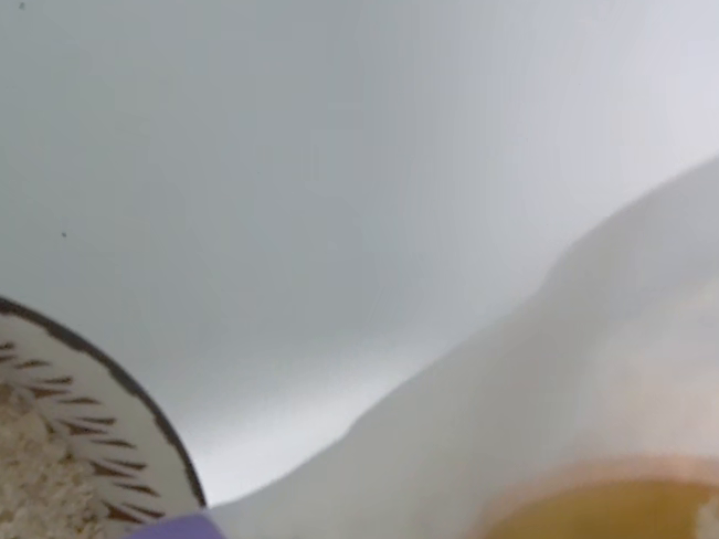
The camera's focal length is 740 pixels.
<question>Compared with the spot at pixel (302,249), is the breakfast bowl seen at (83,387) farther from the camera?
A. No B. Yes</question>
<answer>A.</answer>
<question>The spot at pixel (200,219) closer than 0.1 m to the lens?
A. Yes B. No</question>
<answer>B.</answer>
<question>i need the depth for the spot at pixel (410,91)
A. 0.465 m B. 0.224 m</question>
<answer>B.</answer>
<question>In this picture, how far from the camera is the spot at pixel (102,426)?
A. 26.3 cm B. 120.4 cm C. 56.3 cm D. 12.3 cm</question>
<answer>D.</answer>
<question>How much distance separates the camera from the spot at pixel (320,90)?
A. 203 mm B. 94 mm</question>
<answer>A.</answer>
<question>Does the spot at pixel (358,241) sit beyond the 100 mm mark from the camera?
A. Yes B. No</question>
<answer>A.</answer>
